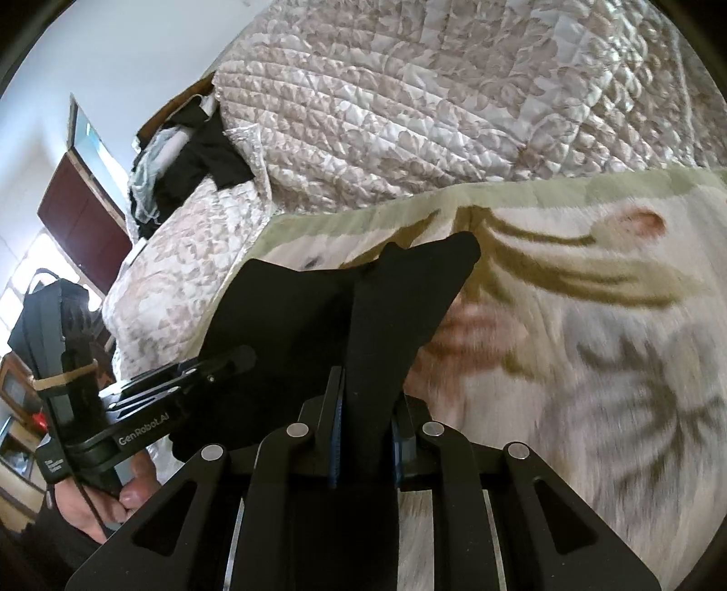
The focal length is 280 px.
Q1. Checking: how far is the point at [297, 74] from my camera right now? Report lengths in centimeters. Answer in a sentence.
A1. The point at [297, 74] appears at a camera distance of 35 centimeters.

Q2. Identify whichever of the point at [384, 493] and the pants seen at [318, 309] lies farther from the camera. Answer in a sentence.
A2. Of the point at [384, 493] and the pants seen at [318, 309], the one sitting further away is the pants seen at [318, 309].

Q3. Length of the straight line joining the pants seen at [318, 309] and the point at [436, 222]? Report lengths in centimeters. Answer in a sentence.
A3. The 3D distance between the pants seen at [318, 309] and the point at [436, 222] comes to 19 centimeters.

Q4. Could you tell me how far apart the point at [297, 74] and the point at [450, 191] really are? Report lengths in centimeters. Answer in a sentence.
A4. The actual distance between the point at [297, 74] and the point at [450, 191] is close to 34 centimeters.

